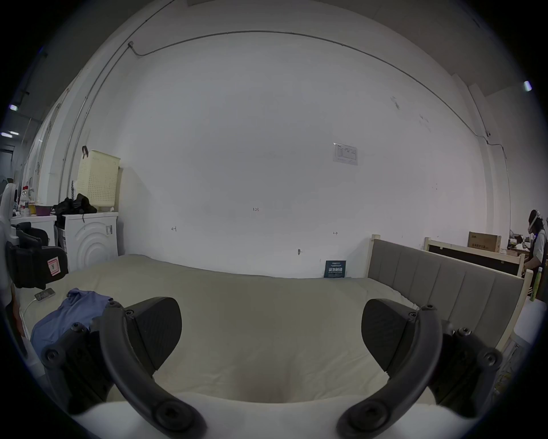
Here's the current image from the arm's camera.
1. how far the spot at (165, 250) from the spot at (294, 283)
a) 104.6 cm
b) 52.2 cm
a)
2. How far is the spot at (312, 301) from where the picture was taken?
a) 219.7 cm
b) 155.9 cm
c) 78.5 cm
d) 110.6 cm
c)
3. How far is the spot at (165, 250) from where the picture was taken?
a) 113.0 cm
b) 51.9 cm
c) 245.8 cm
a)
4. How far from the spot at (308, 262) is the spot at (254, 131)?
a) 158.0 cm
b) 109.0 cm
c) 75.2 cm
b)
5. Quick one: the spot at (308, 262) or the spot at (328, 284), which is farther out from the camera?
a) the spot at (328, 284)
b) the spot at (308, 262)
b)
